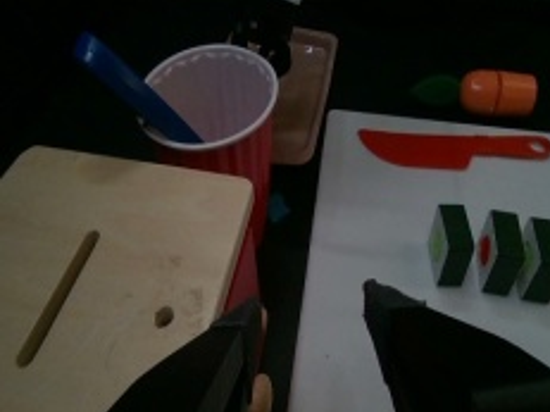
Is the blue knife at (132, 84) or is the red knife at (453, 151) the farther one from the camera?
the red knife
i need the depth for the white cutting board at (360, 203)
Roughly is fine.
roughly 32 cm
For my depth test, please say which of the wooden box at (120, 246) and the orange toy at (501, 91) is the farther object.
the orange toy
